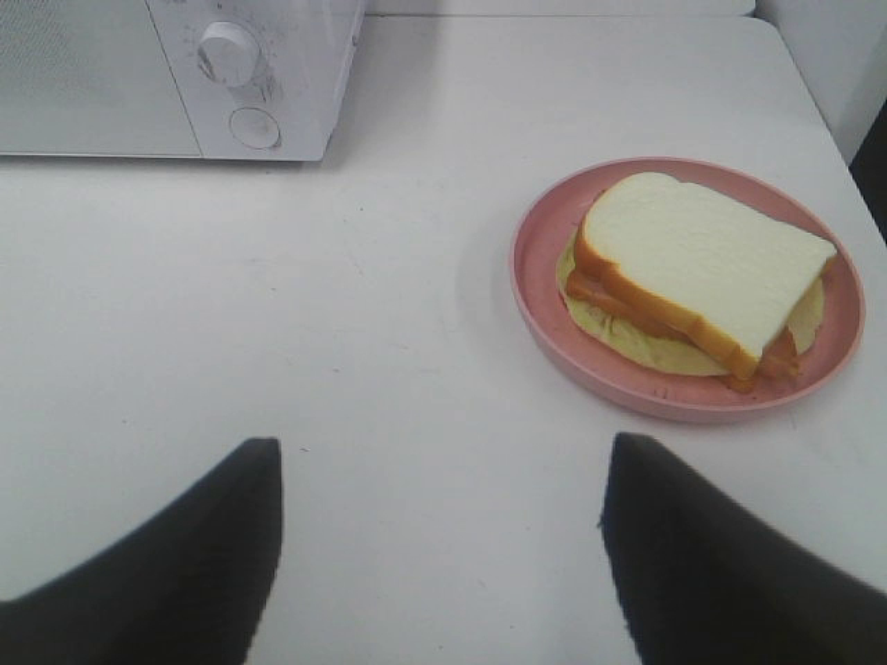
- how far to the plate at pixel <543, 297> from the fingertips
Use meters.
- From the fingertips, the distance to the plate at pixel <543, 297> comes to 0.325 m.
- Is the sandwich at pixel <696, 270> on the left or right of the gripper as seen in the photo?
- Horizontally, the sandwich at pixel <696, 270> is offset from the gripper to the right.
- Along the approach axis only, how far from the fingertips to the sandwich at pixel <696, 270> (meters)?
- Moving straight along its axis, the tool tip reaches the level of the sandwich at pixel <696, 270> after 0.268 m.
